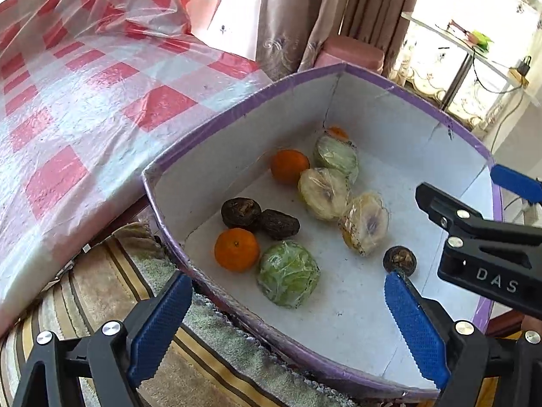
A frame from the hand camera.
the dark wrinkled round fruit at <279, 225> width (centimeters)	3
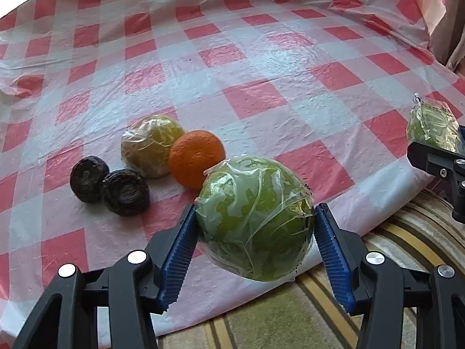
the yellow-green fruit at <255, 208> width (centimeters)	5
